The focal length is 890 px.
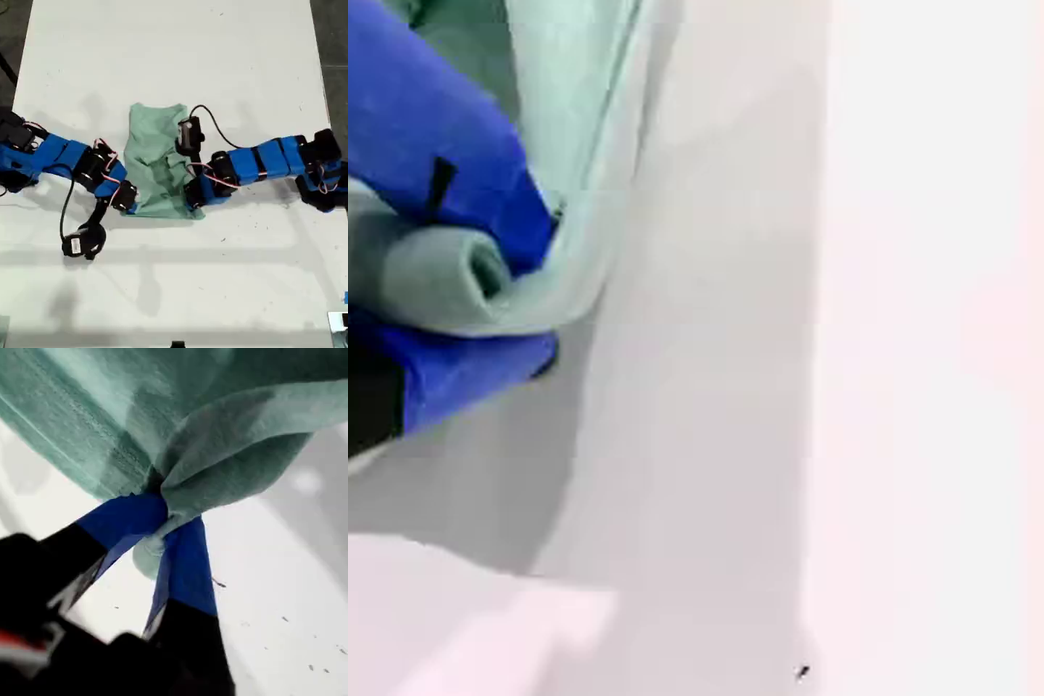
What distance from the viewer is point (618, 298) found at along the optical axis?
0.645 feet

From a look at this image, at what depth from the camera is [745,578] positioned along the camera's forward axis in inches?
6.83

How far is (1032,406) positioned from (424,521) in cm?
13.8

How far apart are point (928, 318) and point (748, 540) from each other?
2.26 inches

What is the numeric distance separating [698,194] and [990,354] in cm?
7.0

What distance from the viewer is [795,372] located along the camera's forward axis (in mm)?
176

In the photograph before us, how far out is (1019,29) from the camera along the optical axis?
6.61 inches

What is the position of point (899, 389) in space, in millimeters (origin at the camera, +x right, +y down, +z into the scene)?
(37, 9, 167)

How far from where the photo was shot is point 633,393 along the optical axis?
192 millimetres

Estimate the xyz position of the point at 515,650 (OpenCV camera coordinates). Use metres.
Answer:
(-0.040, 0.073, 0.194)

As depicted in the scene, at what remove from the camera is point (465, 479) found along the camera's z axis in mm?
208

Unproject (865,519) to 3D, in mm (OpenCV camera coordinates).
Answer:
(31, 35, 165)

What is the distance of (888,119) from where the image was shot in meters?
0.18

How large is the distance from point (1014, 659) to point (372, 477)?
5.96 inches

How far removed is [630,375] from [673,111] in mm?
64

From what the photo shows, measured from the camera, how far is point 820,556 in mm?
168

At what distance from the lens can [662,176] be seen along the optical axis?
196mm
